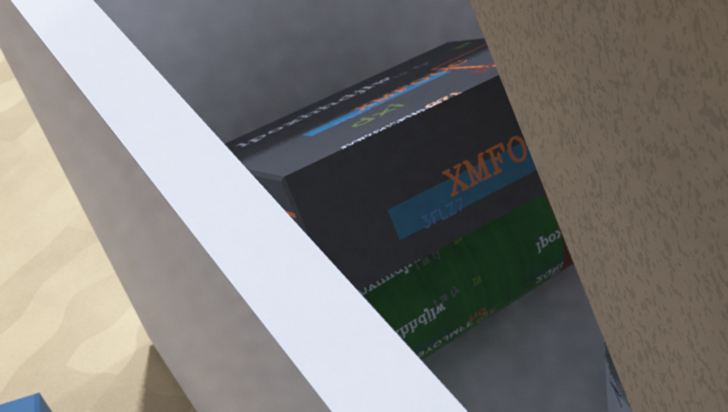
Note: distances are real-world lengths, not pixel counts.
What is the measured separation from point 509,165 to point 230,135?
4.36 inches

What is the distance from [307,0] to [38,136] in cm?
19.4

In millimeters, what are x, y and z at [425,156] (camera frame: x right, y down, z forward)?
(13, -10, 232)

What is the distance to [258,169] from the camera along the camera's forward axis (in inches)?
9.42

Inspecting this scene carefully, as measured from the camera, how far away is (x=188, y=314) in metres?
0.205

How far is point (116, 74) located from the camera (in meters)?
0.173

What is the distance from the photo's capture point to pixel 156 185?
15.2 centimetres

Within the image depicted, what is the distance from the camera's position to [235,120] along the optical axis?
1.058 feet

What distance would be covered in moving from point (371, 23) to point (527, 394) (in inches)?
4.68

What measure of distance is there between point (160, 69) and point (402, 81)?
0.224ft

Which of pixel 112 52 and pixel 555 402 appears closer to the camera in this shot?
pixel 112 52

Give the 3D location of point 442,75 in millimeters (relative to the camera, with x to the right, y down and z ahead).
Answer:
(19, -31, 264)

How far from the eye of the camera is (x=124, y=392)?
35.3 centimetres

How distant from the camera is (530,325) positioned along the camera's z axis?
1.097 ft

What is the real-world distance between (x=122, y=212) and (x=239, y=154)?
0.057m

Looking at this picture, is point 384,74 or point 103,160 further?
point 384,74

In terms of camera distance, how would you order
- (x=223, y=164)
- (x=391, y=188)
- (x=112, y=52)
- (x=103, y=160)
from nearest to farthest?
(x=223, y=164)
(x=112, y=52)
(x=103, y=160)
(x=391, y=188)

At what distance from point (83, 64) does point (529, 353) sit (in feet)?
0.621

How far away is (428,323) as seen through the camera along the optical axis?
0.996ft

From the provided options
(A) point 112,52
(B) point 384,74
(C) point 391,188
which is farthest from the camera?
(B) point 384,74

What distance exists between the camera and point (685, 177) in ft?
0.426

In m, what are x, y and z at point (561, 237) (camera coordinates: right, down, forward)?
(0.057, 0.009, 0.316)
